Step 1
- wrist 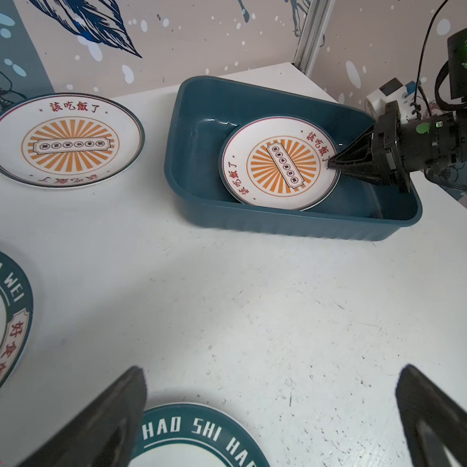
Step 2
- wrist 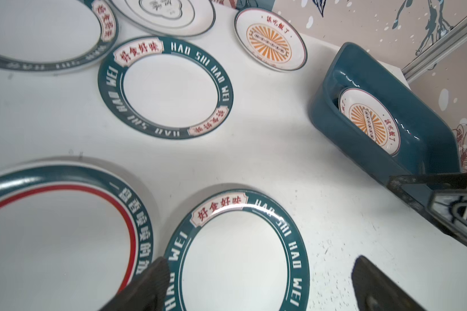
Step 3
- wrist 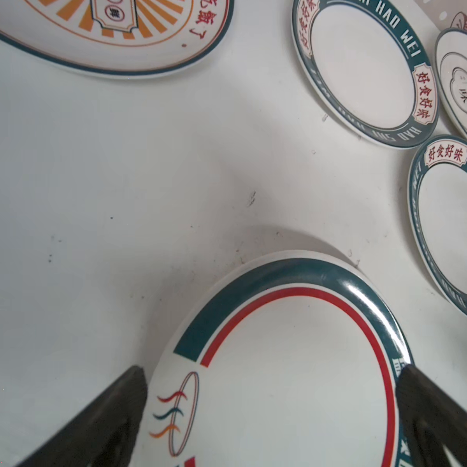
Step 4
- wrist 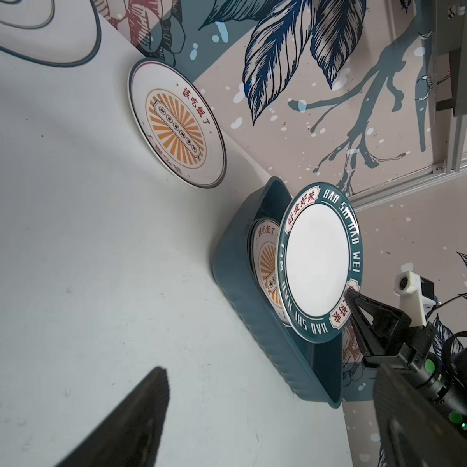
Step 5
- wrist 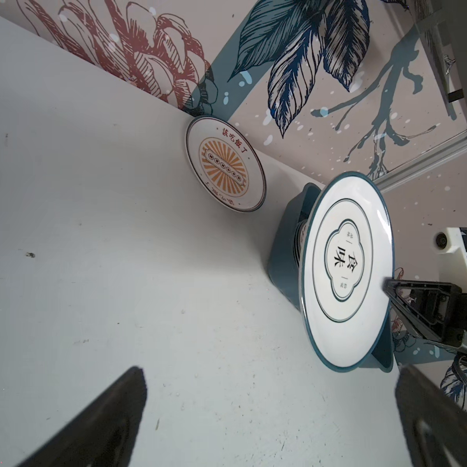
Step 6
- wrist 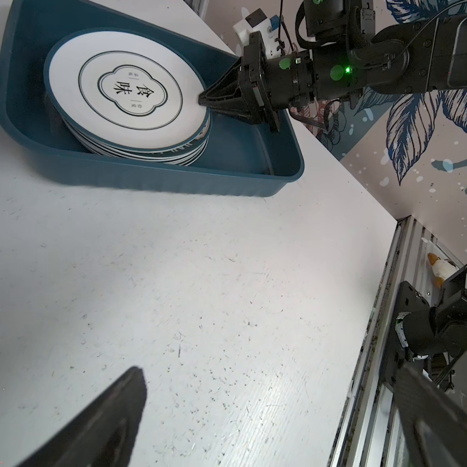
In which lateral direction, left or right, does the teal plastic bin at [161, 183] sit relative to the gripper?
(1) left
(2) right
1

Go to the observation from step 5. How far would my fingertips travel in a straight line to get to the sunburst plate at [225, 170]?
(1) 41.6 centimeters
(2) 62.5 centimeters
1

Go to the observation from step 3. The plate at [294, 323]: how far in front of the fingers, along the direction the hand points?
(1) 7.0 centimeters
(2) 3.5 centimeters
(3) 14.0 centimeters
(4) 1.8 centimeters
1

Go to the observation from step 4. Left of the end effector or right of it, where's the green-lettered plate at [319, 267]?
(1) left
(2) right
2

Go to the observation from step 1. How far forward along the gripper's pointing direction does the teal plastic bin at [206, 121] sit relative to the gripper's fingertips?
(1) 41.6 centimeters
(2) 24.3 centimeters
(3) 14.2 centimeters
1

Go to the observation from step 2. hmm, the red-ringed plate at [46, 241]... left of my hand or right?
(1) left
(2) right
1

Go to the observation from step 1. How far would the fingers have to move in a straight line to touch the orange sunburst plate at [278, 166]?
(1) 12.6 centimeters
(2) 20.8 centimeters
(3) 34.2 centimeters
3

